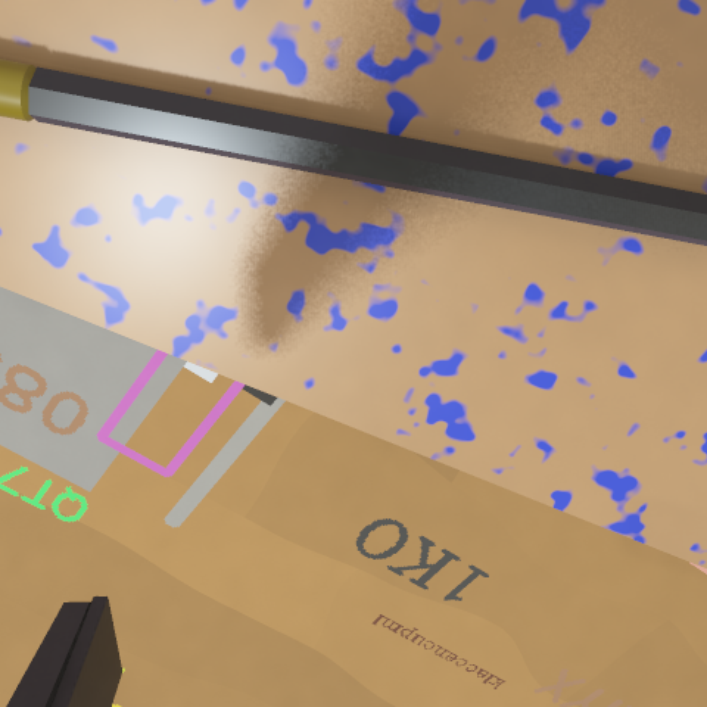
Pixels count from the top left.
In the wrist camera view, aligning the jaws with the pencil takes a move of 1.1 cm to the left and 5.2 cm up.
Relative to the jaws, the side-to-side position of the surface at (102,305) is 5.7 cm to the left.
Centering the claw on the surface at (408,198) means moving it 0.2 cm to the left and 4.3 cm up.
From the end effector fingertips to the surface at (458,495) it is 6.3 cm.
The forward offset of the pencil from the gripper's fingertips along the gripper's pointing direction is 4.7 cm.
